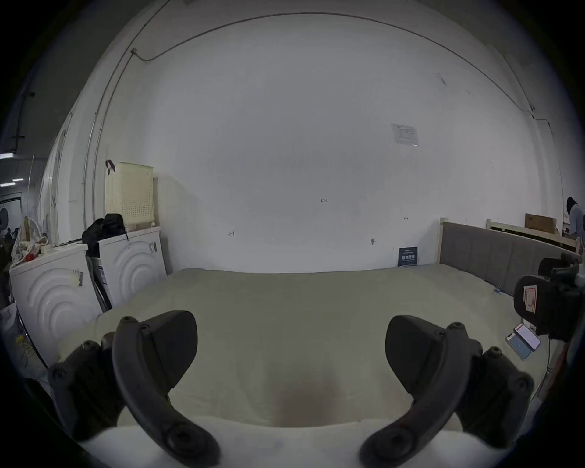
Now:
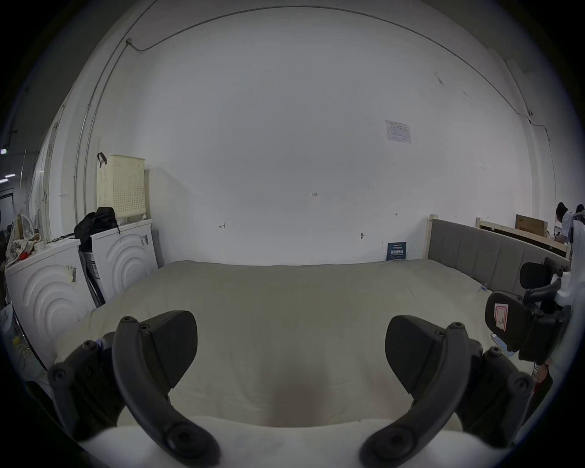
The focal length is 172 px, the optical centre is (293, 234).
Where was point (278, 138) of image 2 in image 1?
[285, 145]
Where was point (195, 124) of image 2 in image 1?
[202, 132]
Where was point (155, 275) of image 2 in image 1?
[163, 281]
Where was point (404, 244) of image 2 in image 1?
[415, 249]
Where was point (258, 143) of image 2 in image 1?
[265, 150]
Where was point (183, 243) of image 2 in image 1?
[192, 250]
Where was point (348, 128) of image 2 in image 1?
[354, 133]
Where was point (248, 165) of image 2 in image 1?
[256, 172]
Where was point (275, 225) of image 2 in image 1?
[284, 232]
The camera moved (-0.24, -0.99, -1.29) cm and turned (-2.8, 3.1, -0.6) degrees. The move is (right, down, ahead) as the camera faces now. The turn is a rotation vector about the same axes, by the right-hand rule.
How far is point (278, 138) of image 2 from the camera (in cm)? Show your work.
In image 1: (285, 145)
Lens distortion: too large to triangulate
Depth ≈ 102.9 cm
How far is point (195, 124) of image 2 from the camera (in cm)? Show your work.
In image 1: (202, 132)
Lens distortion: too large to triangulate
Depth ≈ 99.4 cm
